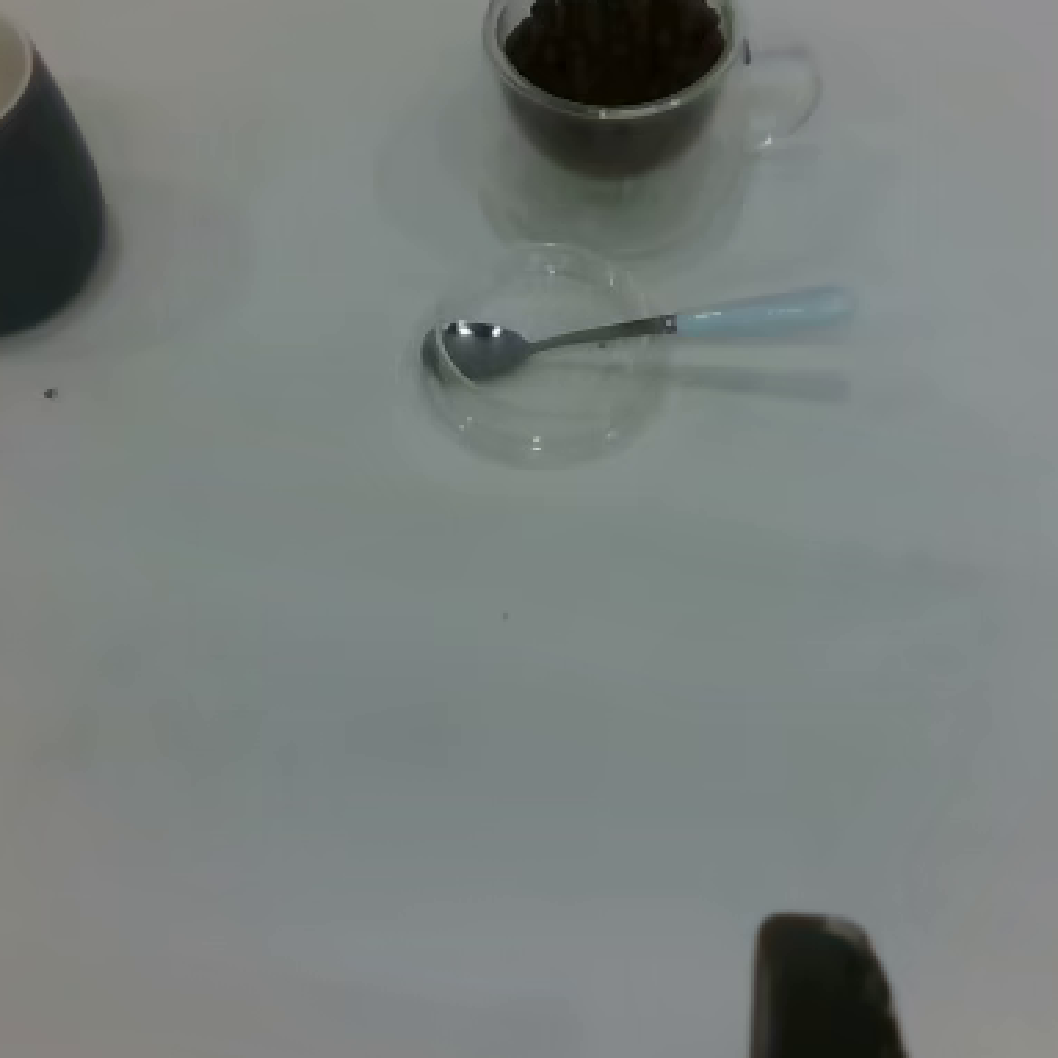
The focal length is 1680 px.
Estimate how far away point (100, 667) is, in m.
0.538
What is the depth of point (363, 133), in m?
0.659
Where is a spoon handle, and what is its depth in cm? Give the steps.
Pixel: (802, 310)
Opposite edges: (678, 333), (853, 304)
Size in the image = √((853 - 678)² + (333 - 304)²) = 177 px
Real size ≈ 6.3 cm
Depth = focal length × real size / size in the image = 1680 × 6.3 / 177 = 59.8 cm
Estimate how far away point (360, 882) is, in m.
0.496
